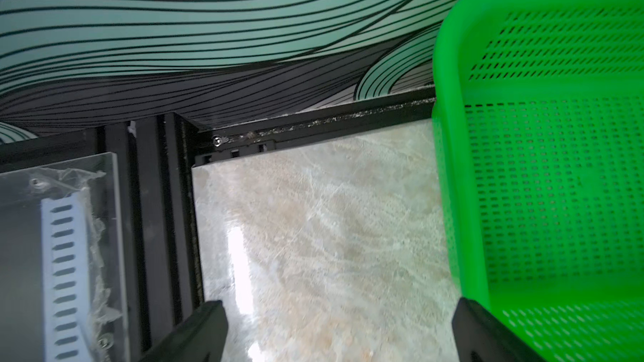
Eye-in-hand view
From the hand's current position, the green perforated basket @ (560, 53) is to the right.
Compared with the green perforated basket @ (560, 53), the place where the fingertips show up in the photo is lower.
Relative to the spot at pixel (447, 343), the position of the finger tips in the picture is higher.
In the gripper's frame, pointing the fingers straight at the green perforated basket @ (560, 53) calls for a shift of 20.0 centimetres to the right and 8.2 centimetres up.
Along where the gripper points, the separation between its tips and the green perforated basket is 17.7 centimetres.
